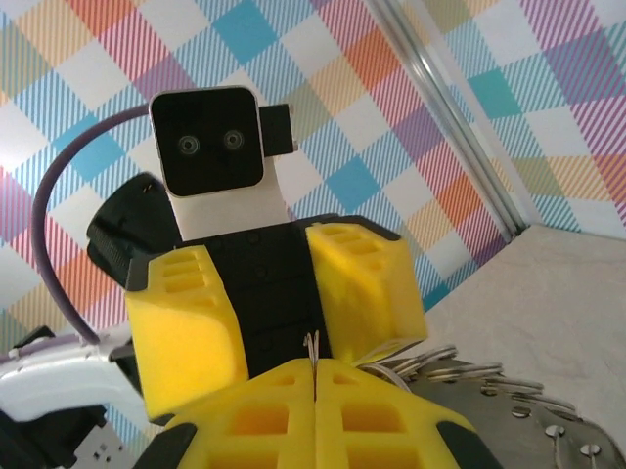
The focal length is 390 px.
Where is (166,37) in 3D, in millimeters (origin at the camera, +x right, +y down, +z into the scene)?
(-249, -349, 671)

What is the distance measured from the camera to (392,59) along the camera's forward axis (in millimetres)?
754

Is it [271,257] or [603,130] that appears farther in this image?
[603,130]

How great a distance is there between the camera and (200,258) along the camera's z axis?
0.431 feet

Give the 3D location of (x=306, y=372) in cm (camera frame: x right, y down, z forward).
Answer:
(0.0, 2.9, 8.2)

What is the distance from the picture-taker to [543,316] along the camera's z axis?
599 millimetres

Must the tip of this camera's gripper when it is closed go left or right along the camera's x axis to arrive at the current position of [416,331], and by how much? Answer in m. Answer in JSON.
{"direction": "right", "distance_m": 0.027}

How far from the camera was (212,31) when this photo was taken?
2.244 ft

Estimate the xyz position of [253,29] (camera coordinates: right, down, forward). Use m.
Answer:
(-0.100, -0.376, 0.697)

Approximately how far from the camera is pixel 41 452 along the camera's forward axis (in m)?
0.370

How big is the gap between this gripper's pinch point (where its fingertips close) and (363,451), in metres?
0.035

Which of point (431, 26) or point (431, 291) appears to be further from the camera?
point (431, 291)

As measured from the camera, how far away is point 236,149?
16.3 cm

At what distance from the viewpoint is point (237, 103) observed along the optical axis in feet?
0.518

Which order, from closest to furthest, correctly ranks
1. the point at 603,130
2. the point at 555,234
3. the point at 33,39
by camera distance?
1. the point at 603,130
2. the point at 33,39
3. the point at 555,234

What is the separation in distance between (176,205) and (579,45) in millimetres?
553

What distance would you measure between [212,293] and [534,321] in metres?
0.639

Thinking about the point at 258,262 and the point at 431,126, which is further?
the point at 431,126

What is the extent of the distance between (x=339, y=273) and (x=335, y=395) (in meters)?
0.056

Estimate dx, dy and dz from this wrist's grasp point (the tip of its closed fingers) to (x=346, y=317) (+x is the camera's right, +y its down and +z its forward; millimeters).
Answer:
(11, -8, 34)

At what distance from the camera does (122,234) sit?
22.3cm

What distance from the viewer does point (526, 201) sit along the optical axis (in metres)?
0.784

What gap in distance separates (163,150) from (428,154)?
0.731 metres

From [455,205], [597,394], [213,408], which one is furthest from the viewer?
[455,205]

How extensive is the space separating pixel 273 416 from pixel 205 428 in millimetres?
14

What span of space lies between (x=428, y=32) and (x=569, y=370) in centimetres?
59.4

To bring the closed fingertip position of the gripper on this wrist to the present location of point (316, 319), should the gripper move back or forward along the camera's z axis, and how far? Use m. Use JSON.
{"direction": "forward", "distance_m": 0.072}
